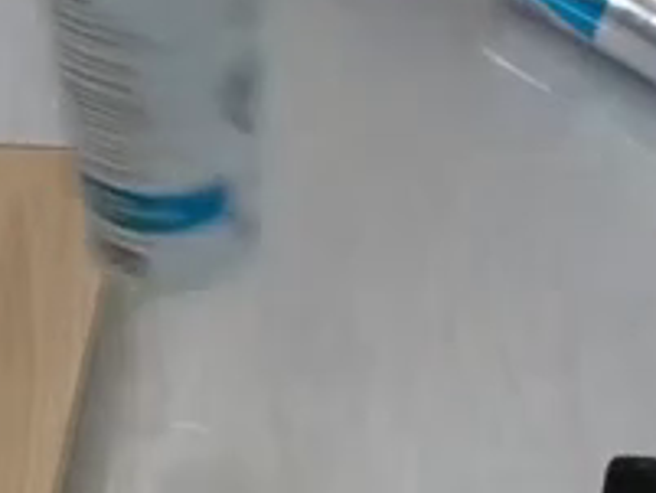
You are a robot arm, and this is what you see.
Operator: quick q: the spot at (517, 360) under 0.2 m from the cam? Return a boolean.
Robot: false
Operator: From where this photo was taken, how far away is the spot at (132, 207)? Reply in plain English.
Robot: From the viewpoint of this photo, the spot at (132, 207) is 0.309 m away.
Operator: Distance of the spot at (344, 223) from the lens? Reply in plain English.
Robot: The camera is separated from the spot at (344, 223) by 0.489 m.
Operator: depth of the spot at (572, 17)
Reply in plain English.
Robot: The camera sees the spot at (572, 17) at a depth of 0.557 m.
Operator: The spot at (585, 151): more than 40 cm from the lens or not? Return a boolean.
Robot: true
